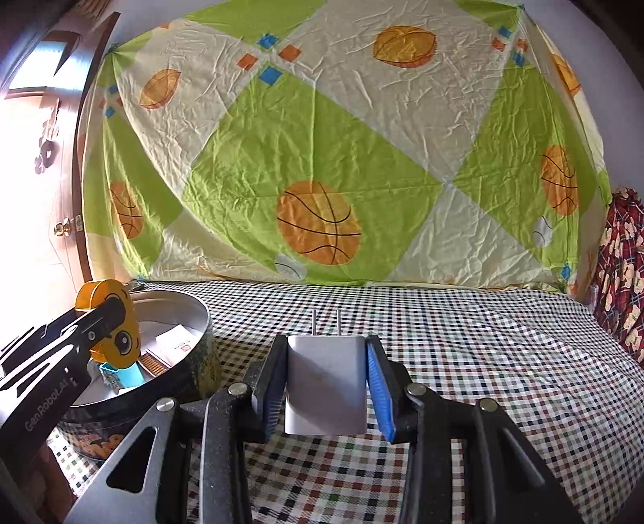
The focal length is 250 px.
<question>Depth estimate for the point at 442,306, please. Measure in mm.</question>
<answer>Around 397 mm.</answer>
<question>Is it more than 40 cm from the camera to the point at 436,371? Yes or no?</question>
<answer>No.</answer>
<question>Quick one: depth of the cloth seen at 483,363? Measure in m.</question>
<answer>Around 0.241 m.</answer>
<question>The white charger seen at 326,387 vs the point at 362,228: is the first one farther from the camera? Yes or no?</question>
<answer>No.</answer>
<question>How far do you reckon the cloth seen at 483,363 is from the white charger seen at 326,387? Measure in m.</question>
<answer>Around 0.244 m.</answer>
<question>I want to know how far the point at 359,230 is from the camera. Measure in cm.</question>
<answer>Around 43.9 cm.</answer>
